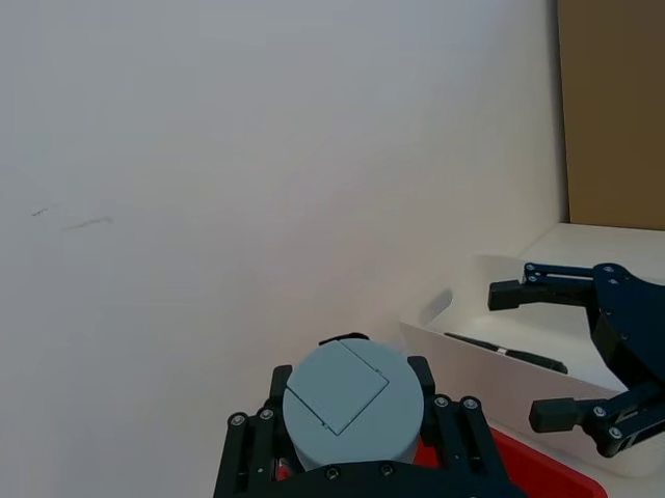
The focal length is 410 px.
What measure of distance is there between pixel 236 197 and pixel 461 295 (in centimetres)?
37.8

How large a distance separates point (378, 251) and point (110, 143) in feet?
1.181

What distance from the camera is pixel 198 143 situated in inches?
16.50

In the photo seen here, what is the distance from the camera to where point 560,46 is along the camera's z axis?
767mm

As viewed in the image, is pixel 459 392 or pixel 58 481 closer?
pixel 58 481

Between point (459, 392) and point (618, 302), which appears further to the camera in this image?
point (459, 392)

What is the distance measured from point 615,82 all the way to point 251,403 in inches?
31.56

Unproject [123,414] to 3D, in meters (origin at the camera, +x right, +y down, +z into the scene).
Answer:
(-0.211, 0.172, 0.406)

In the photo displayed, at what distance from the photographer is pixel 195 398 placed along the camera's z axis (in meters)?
0.451

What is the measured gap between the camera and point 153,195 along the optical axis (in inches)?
15.74

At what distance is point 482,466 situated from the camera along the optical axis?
0.141 m

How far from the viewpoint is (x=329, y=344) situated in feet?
0.553

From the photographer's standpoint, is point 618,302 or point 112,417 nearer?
point 618,302

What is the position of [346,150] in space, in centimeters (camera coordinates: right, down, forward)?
(1.6, -11.9, 53.1)

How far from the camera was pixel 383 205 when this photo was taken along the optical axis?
582 millimetres

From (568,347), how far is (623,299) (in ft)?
1.286

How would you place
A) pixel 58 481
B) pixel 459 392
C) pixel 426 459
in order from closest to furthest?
1. pixel 58 481
2. pixel 426 459
3. pixel 459 392

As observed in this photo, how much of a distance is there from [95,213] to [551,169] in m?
0.834

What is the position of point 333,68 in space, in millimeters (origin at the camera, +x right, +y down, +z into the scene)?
(-2, -214, 502)

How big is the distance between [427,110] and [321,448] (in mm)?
555

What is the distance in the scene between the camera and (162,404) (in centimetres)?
42.9

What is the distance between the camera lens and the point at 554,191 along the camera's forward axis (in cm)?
86.9

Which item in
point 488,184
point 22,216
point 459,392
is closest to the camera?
point 22,216
